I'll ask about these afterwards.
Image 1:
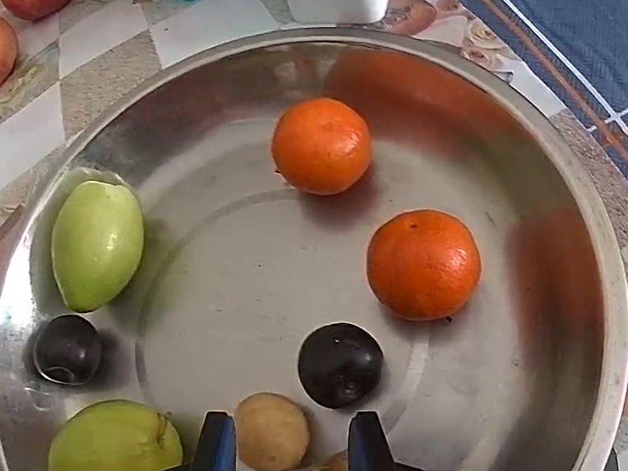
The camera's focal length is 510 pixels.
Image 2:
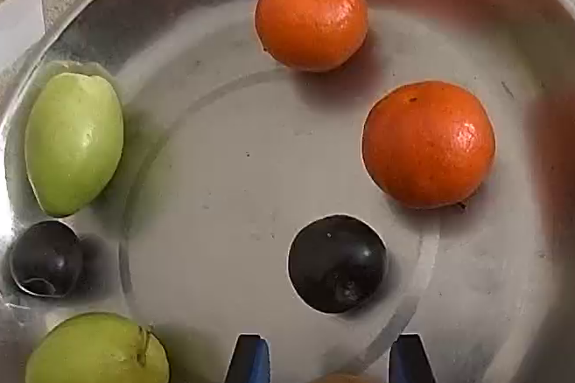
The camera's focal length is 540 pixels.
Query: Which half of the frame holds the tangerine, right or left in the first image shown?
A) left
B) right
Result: B
